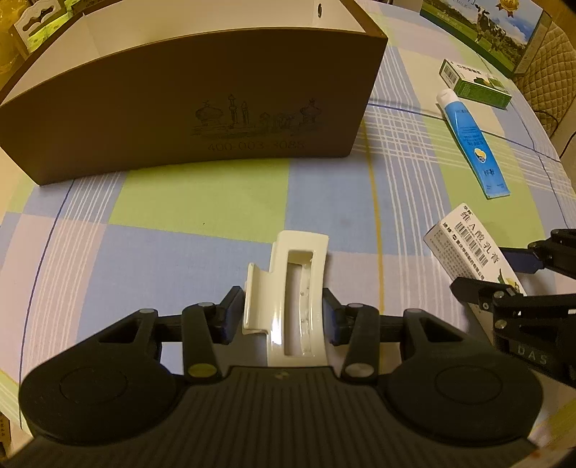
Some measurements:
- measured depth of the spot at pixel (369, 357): 6.5 centimeters
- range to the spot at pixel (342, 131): 19.8 centimeters
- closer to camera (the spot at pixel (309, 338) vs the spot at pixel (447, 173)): the spot at pixel (309, 338)
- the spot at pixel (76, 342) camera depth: 15.0 centimeters
